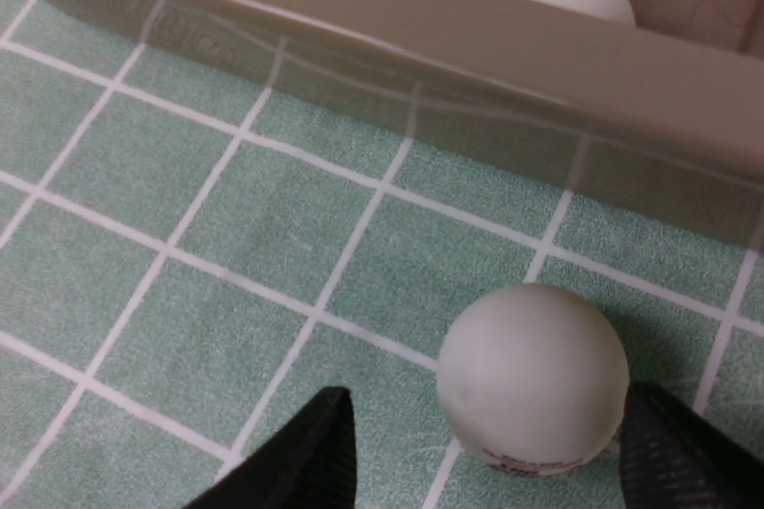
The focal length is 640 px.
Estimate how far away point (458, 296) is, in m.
0.16
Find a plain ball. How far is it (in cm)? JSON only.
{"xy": [533, 375], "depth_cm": 12.0}
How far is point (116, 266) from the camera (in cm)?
17.6
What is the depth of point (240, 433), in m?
0.16
